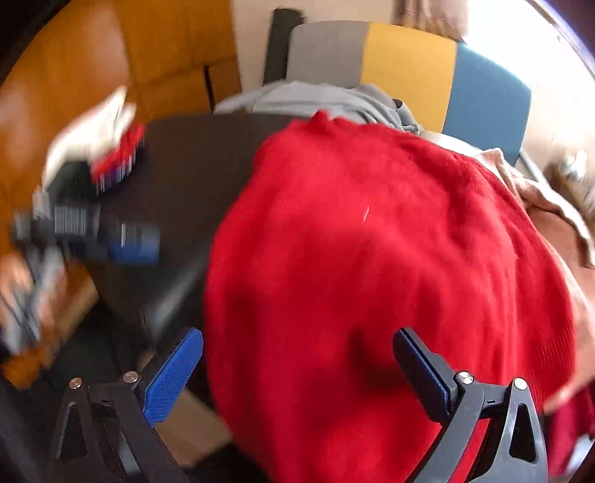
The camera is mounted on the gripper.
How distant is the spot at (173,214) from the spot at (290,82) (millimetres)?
They're about 792mm apart.

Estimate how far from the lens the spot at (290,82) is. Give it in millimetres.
It's about 694mm away.

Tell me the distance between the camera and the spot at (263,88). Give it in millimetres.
Looks like 705mm.

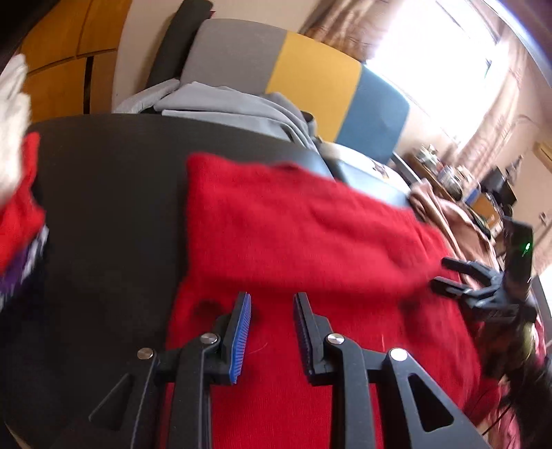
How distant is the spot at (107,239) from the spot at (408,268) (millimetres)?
They're about 353mm apart.

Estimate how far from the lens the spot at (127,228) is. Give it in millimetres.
It's about 192mm away.

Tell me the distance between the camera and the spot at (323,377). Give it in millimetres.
Looks like 66mm.

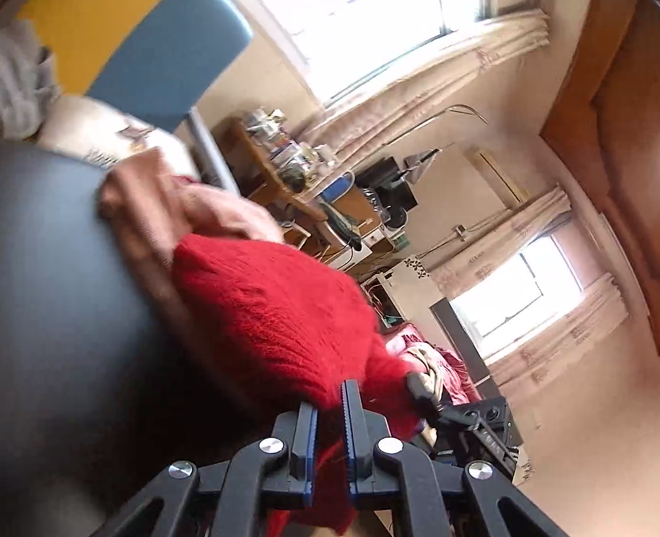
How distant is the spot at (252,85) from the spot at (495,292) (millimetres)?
They're about 2846mm apart.

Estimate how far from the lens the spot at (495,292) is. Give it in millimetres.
It's about 2745mm away.

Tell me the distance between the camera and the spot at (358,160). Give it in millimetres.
Looks like 1733mm.

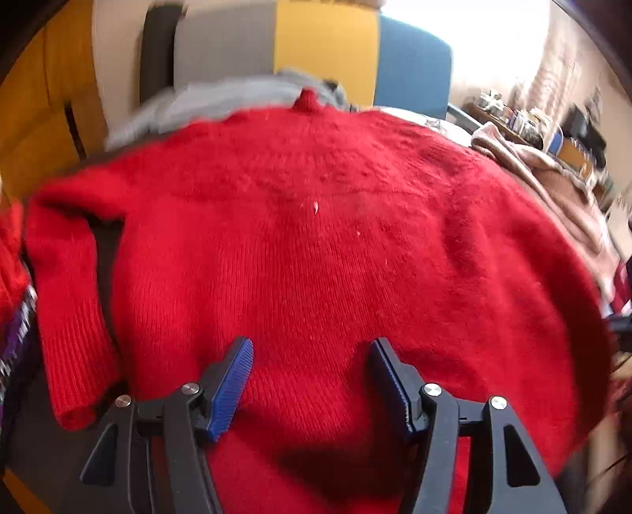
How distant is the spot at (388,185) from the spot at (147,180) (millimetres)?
They're about 217mm apart.

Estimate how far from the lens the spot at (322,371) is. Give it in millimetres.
It's about 103mm away.

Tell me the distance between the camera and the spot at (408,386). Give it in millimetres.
Looks like 75mm.

